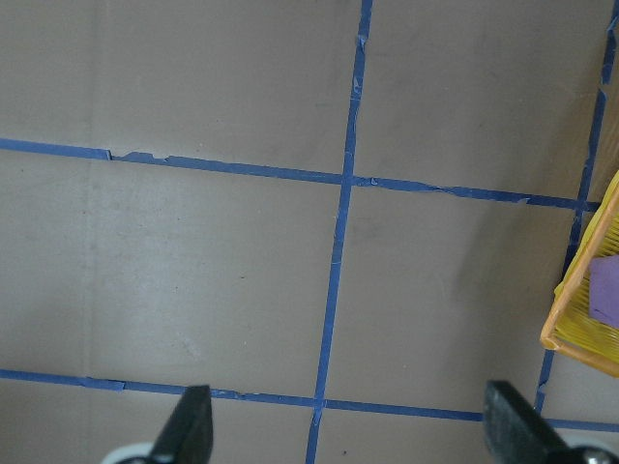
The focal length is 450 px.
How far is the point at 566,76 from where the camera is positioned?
1.407 feet

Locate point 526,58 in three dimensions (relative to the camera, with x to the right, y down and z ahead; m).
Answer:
(0.202, -0.163, 0.425)

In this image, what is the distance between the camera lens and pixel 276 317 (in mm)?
463

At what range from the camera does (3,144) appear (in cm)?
42.9

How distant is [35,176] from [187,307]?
19.5 centimetres

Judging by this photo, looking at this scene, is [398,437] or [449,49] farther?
[398,437]

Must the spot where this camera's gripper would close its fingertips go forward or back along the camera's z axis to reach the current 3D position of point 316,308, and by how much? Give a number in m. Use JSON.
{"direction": "forward", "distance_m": 0.302}

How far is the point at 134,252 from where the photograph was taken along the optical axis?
44.9 cm

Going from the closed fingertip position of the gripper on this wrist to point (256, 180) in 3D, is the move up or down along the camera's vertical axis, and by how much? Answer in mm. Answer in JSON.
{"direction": "up", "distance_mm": 108}

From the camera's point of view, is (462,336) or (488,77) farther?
(462,336)

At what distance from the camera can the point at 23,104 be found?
0.423 metres

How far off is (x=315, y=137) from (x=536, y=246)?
0.820 feet

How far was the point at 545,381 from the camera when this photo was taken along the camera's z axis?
1.577ft

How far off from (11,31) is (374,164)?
36.3 cm

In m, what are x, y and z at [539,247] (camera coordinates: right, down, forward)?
(0.229, 0.019, 0.456)

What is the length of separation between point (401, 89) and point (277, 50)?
124 mm

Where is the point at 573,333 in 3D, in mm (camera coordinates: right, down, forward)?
(241, 98, 416)

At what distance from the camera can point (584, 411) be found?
19.18 inches

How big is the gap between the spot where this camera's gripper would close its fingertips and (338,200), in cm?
29.8

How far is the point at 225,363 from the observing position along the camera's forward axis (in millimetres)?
470

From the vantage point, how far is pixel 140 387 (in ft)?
1.549

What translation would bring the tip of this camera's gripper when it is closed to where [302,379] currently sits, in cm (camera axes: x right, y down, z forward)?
(-2.5, 10.0, 31.5)

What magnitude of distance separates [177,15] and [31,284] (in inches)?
11.93

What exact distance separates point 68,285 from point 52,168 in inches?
4.64
